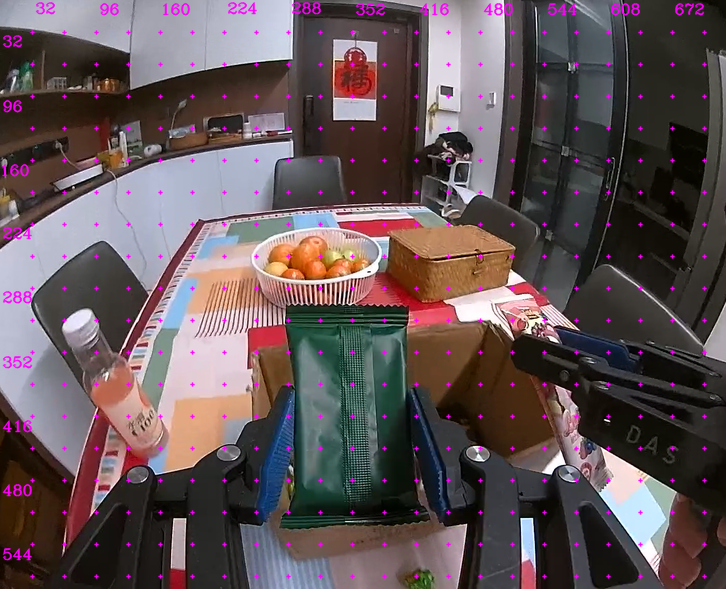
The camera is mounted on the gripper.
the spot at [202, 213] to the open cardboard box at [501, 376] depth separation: 148.7 cm.
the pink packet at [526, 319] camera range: 15.1 cm.
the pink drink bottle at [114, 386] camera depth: 24.2 cm.
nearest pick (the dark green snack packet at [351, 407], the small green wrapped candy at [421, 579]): The dark green snack packet.
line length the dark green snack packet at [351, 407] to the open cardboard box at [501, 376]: 24.0 cm.
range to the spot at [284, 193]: 158.8 cm.
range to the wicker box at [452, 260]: 58.0 cm.
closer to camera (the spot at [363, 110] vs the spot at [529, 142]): The spot at [529, 142].
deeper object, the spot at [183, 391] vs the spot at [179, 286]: The spot at [179, 286].
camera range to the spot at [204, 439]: 32.8 cm.
